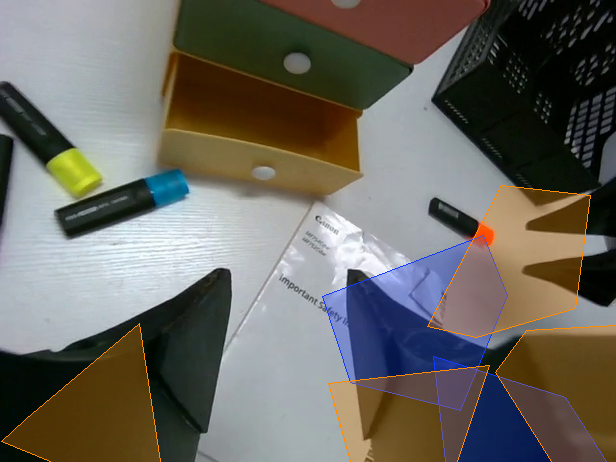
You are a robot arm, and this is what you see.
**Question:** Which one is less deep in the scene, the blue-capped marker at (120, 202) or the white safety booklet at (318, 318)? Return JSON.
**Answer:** {"answer": "blue-capped marker"}

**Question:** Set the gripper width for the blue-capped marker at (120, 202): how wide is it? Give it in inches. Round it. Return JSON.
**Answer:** {"answer_in": 1}

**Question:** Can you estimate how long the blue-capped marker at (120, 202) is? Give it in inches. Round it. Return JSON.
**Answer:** {"answer_in": 4}

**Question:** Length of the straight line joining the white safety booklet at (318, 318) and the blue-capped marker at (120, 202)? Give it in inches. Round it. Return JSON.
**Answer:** {"answer_in": 8}

